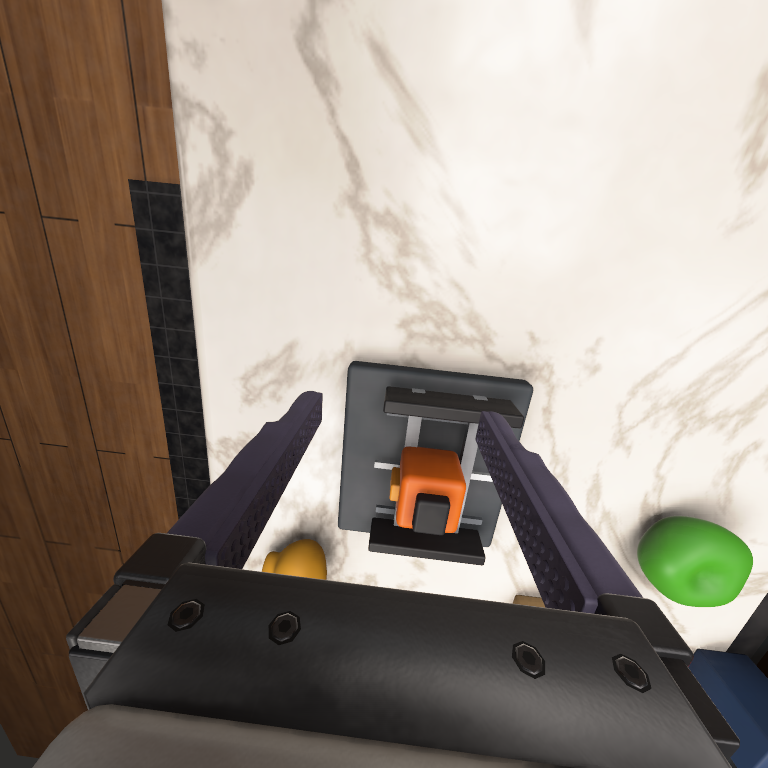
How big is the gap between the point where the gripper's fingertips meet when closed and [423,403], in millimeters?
81

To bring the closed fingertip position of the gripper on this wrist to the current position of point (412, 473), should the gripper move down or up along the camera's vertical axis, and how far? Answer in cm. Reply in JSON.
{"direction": "down", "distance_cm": 5.2}

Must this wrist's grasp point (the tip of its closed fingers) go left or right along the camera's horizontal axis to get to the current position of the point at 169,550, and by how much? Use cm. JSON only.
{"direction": "left", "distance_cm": 5.3}

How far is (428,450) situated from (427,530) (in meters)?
0.065

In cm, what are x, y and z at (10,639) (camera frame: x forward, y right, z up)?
(206.8, -240.6, -164.6)

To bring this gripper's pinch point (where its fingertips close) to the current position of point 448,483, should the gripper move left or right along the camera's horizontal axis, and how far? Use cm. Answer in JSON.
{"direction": "right", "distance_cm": 4.0}

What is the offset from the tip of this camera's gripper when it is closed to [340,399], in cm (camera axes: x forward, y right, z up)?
(13.8, -5.0, 0.2)

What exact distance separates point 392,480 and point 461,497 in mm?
56

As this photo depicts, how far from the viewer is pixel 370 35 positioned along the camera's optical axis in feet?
0.705

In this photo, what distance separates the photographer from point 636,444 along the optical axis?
0.994 feet

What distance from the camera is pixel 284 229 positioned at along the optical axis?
0.847 feet

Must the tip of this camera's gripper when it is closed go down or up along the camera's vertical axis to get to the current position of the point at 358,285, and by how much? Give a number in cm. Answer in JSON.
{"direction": "up", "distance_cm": 9.9}

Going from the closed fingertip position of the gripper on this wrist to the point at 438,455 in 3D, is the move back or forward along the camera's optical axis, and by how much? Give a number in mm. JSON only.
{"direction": "forward", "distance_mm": 106}

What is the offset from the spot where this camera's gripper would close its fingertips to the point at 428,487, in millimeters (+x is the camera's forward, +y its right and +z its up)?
(74, 25, -61)

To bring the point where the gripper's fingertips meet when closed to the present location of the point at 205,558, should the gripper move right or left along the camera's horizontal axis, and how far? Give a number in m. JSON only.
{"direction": "left", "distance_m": 0.048}

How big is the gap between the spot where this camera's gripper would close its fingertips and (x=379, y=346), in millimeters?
129

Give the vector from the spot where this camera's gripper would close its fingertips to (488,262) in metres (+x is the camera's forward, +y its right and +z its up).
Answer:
(0.090, 0.076, 0.114)

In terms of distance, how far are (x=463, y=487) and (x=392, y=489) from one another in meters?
0.056

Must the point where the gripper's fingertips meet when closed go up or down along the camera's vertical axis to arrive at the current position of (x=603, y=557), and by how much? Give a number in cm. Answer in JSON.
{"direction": "down", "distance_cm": 2.7}

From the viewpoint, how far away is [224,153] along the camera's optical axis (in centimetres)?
24.3
